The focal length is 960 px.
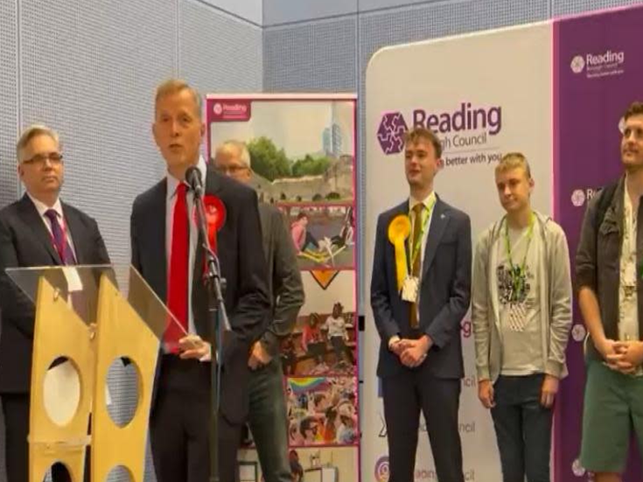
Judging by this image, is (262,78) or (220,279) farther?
(262,78)

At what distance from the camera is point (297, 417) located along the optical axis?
465 centimetres

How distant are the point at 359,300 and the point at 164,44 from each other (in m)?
1.84

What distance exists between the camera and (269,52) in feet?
20.7

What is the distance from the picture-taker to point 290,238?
4425mm

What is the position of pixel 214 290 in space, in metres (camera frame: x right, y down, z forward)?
(-0.28, 0.13, 2.58)

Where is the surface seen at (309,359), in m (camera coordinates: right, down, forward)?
(-0.06, 0.57, 4.66)

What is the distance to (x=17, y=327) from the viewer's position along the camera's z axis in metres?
4.00

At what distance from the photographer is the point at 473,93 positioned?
4.52 m

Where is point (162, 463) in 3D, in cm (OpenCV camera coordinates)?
(-50, 71, 307)

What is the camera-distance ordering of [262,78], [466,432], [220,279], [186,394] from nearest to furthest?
1. [220,279]
2. [186,394]
3. [466,432]
4. [262,78]

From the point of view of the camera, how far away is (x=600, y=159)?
4151 mm

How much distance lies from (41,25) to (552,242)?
2.53m

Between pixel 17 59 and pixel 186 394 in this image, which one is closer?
pixel 186 394

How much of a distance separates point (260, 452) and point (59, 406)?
1594 mm

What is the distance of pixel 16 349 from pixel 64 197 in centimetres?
87

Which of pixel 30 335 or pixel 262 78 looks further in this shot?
pixel 262 78

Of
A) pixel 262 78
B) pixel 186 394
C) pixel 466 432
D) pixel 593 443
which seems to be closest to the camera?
pixel 186 394

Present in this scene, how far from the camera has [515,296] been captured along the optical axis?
3998mm

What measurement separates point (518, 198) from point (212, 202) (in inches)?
57.5

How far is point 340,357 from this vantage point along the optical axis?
4.66 meters

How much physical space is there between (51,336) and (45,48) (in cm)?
214

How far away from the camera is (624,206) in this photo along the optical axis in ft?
12.3
